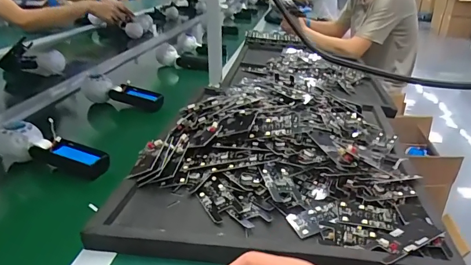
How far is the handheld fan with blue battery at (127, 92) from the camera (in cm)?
81.9
